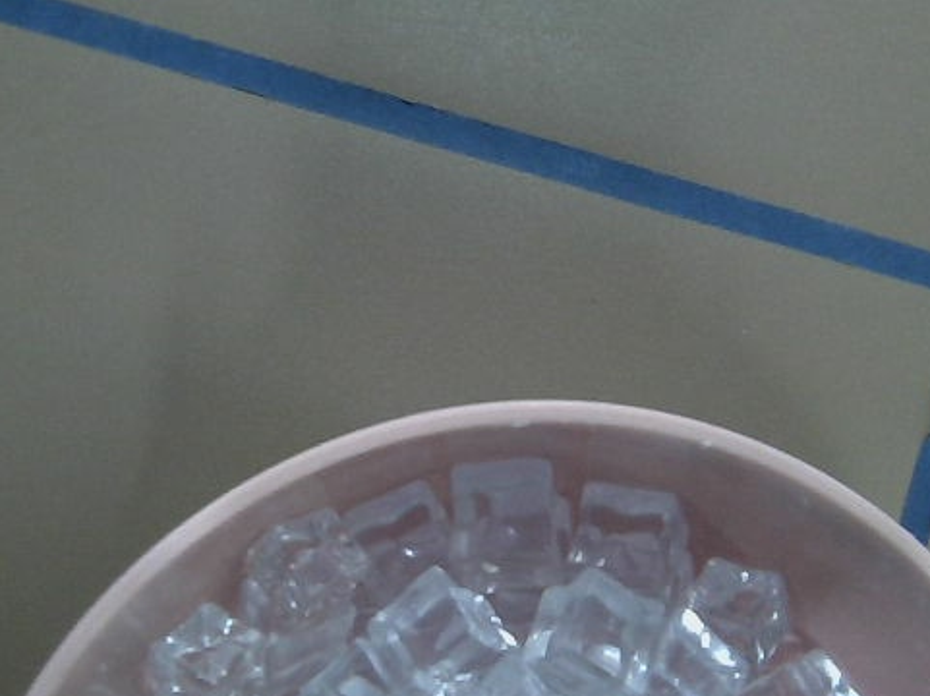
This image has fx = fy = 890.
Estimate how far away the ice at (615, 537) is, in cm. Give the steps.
Physical span ≈ 2.6 cm
Opposite edges: (576, 529), (688, 552)
Apparent span = √((688 - 576)² + (552 - 529)²) = 114 px
Depth = focal length × physical span / apparent span = 890 × 2.6 / 114 = 20.3 cm
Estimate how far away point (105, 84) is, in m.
0.237
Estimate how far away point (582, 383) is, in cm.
24.9
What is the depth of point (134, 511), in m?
0.243
